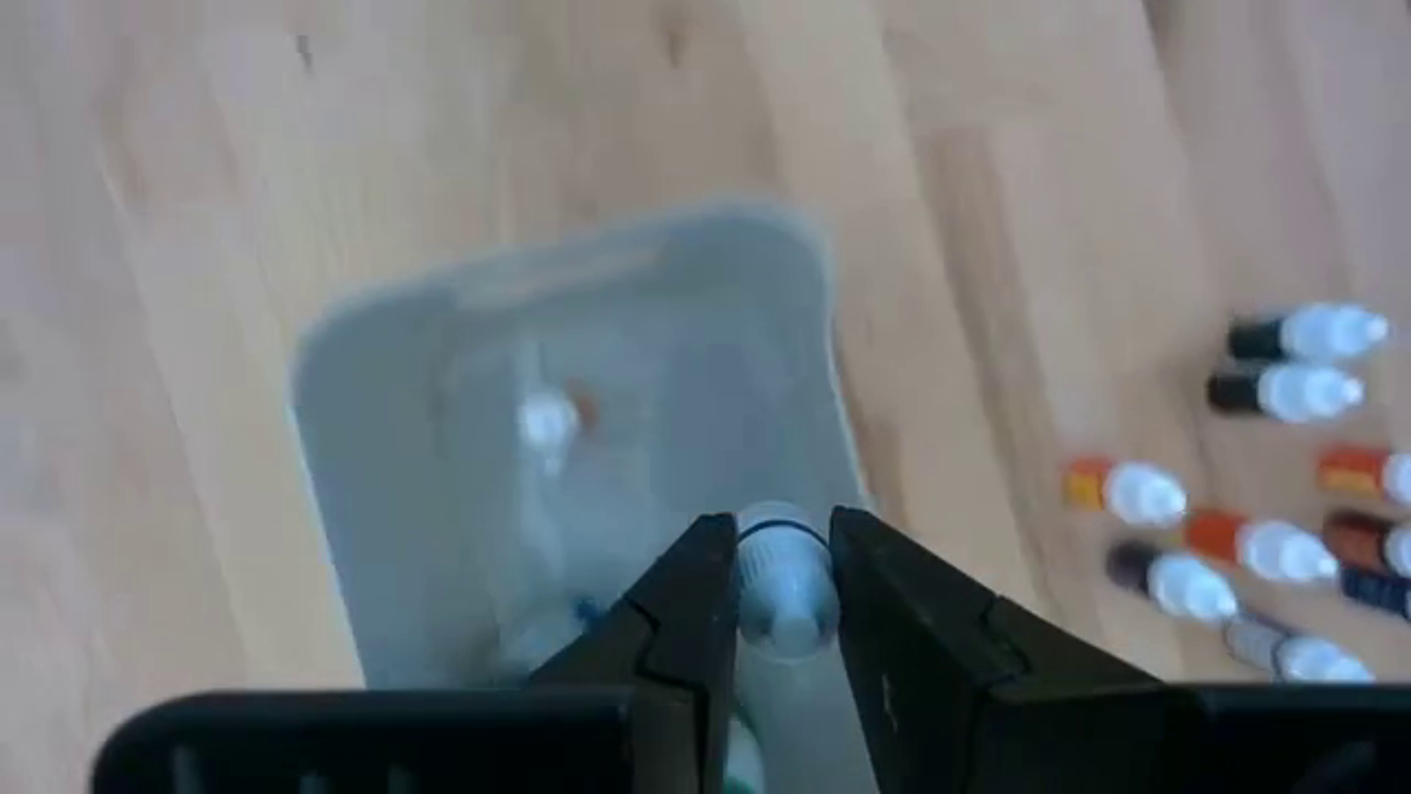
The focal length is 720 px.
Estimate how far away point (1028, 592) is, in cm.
25.8
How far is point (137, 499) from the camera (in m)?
0.255
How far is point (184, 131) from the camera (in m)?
0.253
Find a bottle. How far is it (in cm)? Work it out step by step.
Pixel: (1129, 488)
Opposite edges: (1067, 470), (1184, 509)
Span in pixels = √((1184 − 1067)² + (509 − 470)²) = 123 px
Actual span ≈ 4.2 cm
Depth = focal length × actual span ÷ span in pixels = 720 × 4.2 ÷ 123 = 24.6 cm
